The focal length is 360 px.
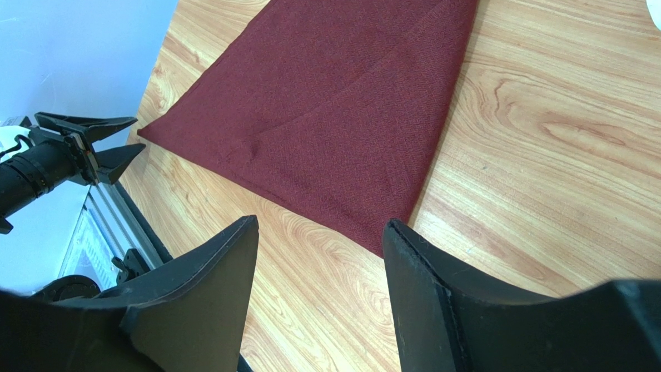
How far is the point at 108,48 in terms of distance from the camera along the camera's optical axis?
0.57 meters

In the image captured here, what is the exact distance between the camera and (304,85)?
386 mm

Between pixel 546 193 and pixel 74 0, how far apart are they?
2.142ft

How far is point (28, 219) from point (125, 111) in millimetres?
269

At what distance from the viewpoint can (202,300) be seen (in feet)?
0.27

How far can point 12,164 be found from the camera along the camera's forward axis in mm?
415

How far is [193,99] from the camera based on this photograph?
504 mm

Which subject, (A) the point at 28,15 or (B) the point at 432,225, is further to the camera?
(A) the point at 28,15

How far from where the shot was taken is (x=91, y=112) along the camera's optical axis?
59.8cm

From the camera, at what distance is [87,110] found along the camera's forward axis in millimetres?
593

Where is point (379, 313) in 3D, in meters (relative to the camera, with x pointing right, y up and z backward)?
(0.043, -0.112, -0.317)

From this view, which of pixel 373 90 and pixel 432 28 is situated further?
pixel 373 90

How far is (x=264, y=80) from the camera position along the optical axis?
42.1cm

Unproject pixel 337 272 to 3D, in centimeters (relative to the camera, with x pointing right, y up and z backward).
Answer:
(0.7, -8.2, -34.5)

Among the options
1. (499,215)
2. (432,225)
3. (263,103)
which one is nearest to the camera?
(499,215)

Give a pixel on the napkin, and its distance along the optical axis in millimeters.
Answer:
(337, 109), 358 millimeters

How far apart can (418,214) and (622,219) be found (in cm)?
13.2

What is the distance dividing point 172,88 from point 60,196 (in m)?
0.34
